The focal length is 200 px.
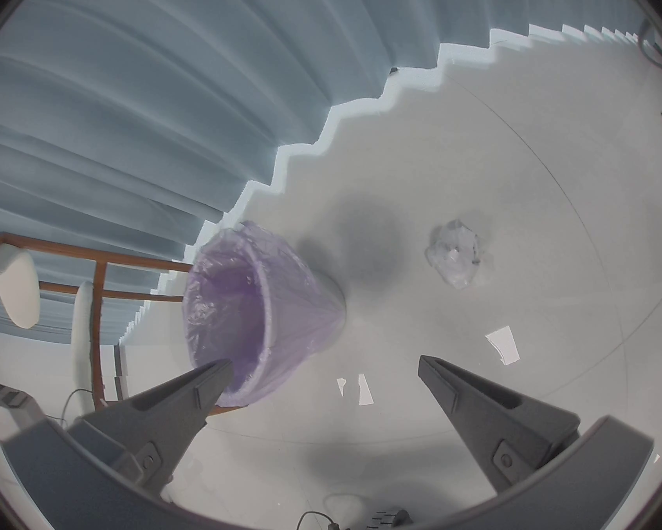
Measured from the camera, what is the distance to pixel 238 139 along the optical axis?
1.490 ft

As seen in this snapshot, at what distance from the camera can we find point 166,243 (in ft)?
2.279

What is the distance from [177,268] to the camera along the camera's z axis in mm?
504

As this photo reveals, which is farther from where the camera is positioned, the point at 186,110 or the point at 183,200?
the point at 183,200

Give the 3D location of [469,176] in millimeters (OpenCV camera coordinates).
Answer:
(276, -173, 332)

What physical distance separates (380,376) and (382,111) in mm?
638

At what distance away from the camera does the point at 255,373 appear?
0.651ft

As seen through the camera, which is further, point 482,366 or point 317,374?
point 317,374

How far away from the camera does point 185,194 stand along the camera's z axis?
509 millimetres

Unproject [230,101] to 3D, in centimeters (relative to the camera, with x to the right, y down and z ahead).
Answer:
(-25.6, -42.0, 39.4)

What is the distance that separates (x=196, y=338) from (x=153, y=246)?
0.656 m

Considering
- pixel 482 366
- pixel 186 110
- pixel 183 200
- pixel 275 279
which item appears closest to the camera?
pixel 275 279

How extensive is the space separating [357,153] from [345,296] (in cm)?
35.3

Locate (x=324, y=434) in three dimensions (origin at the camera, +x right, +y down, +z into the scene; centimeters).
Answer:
(-1.4, 39.5, 38.6)

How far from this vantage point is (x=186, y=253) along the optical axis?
2.596ft

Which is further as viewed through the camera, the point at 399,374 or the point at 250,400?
the point at 399,374

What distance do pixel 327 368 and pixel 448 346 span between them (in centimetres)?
25.1

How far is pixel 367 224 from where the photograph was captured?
1.400 feet

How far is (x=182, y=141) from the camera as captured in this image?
0.418 metres

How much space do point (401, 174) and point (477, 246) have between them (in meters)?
0.241

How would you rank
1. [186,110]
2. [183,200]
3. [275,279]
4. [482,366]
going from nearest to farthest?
[275,279] → [482,366] → [186,110] → [183,200]

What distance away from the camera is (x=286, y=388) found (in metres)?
0.459

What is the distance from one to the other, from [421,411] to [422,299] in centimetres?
21.3
